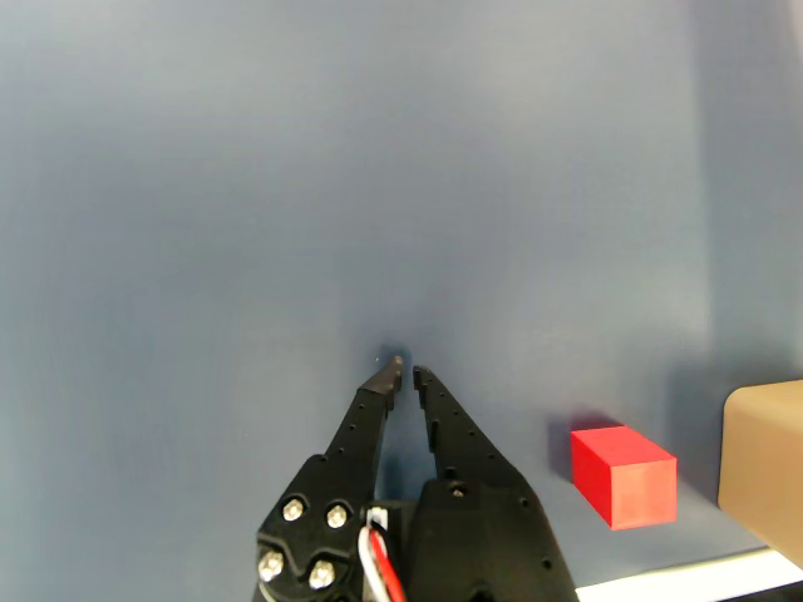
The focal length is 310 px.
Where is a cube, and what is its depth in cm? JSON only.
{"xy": [624, 474], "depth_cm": 12.9}
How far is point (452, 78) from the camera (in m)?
0.150
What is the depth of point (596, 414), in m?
0.158
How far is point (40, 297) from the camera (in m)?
0.157
